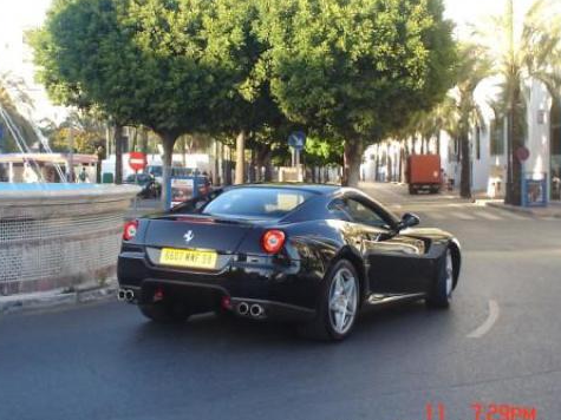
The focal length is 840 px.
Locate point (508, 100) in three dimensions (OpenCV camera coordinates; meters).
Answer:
(10.50, -5.04, 39.21)

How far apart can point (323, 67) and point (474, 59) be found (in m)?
13.3

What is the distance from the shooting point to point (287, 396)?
5.63 meters

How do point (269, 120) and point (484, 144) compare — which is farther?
point (484, 144)

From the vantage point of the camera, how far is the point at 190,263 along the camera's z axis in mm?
7229

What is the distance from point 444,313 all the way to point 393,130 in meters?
24.1

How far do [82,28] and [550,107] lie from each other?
26.0 meters

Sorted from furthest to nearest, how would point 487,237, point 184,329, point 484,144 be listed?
1. point 484,144
2. point 487,237
3. point 184,329

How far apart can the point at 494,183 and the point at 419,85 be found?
24.9 m

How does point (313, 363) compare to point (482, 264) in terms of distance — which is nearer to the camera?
point (313, 363)

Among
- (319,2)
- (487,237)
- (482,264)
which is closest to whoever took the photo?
(482,264)

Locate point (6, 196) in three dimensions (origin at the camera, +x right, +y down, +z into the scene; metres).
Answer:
(-2.93, -0.14, 8.94)

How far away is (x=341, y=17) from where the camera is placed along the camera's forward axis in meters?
28.5

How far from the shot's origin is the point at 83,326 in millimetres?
8202

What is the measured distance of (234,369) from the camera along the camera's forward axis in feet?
21.0

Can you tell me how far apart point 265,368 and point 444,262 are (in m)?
3.65

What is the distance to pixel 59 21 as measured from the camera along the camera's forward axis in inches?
1208

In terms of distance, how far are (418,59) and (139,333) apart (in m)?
22.7

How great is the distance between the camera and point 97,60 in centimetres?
2979

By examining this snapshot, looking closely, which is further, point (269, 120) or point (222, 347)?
point (269, 120)

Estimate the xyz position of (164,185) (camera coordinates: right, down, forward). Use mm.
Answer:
(-4474, -934, 32500)

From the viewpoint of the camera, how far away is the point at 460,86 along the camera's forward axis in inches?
1810

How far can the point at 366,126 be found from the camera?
102 ft
